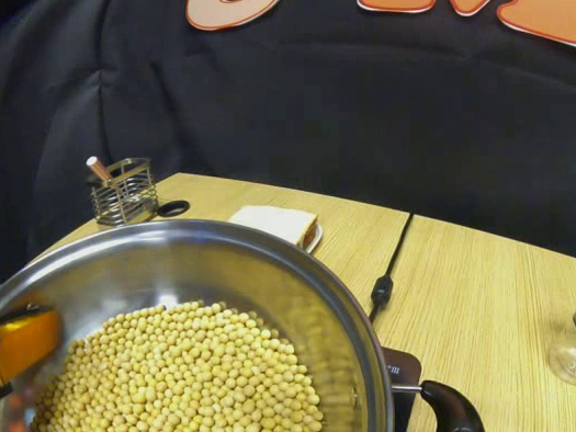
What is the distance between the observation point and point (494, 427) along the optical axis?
0.643 ft

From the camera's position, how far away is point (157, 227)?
271 millimetres

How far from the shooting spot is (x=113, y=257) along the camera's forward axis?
0.872 feet

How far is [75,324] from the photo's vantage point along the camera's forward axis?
9.91 inches

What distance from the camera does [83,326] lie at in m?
0.26

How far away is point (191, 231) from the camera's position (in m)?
0.27
